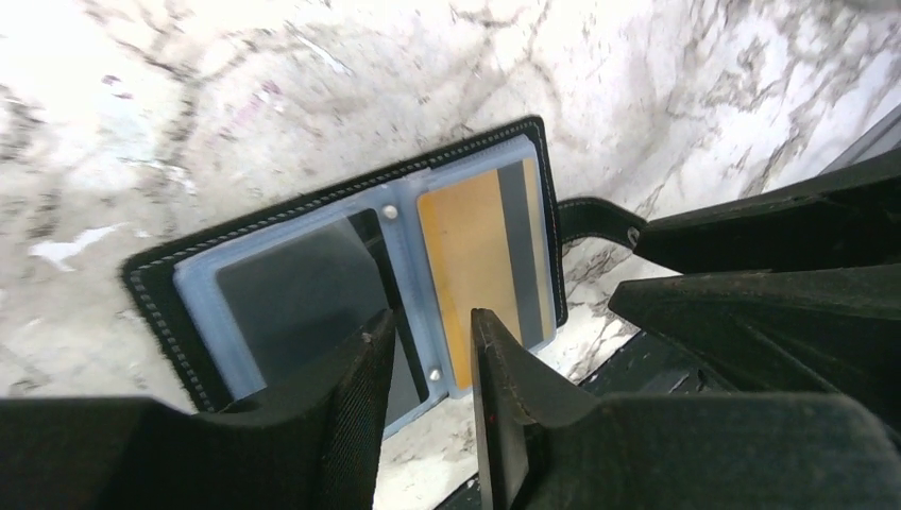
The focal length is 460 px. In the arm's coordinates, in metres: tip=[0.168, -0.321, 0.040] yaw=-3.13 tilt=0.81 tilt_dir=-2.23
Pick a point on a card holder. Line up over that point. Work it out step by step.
Card holder: at (423, 239)
Going straight down, the gripper lands at: (397, 296)
Gap right in the picture ≈ 0.010 m
Gap up in the picture ≈ 0.021 m
Picture right, in the arm's axes = (cos(yaw), sin(yaw)) = (cos(-3.13), sin(-3.13)) = (-1.000, -0.012)
Picture up, in the arm's axes = (-sin(yaw), cos(yaw)) = (0.012, -1.000)
Move = gap right × picture right + gap up × picture up = 0.010 × (-1.000, -0.012) + 0.021 × (0.012, -1.000) = (-0.010, -0.021) m
Goal = tip + move = (0.168, -0.321) + (-0.010, -0.021) = (0.158, -0.342) m
Length of the move = √((-0.010)² + (-0.021)²) = 0.023 m
Lined up already (within 0.02 m)? 0.023 ≥ 0.02, so no
